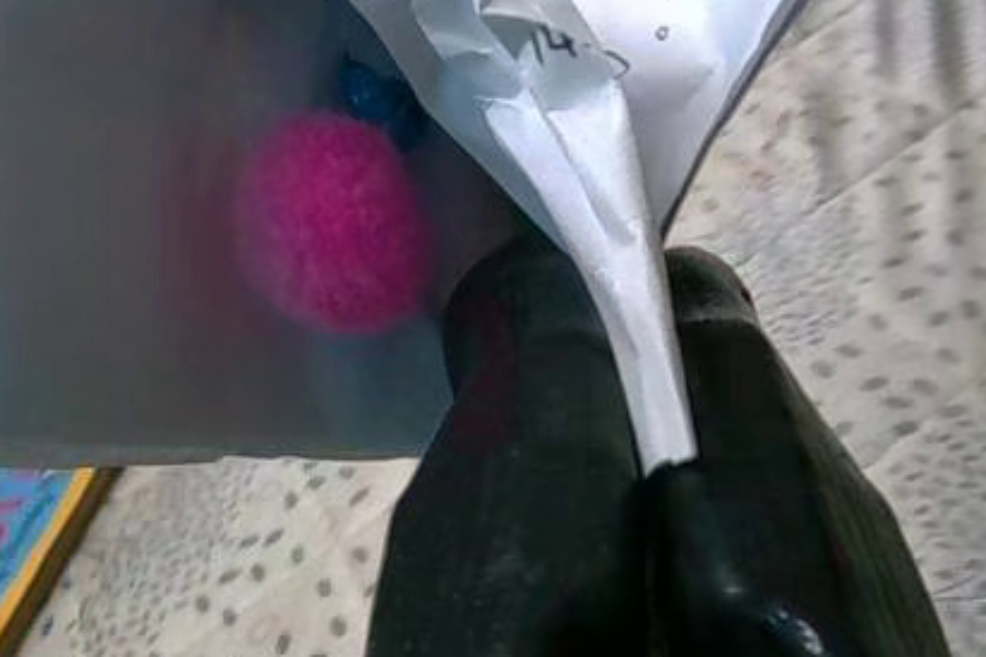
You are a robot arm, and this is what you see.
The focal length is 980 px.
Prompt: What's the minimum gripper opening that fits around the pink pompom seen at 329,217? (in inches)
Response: That'd be about 0.7 inches.

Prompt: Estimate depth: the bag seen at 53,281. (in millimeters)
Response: Depth: 83 millimeters.

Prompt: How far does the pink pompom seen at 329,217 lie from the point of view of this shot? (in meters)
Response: It's 0.098 meters away.

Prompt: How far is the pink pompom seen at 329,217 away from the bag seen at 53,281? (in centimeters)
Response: The distance is about 2.6 centimeters.

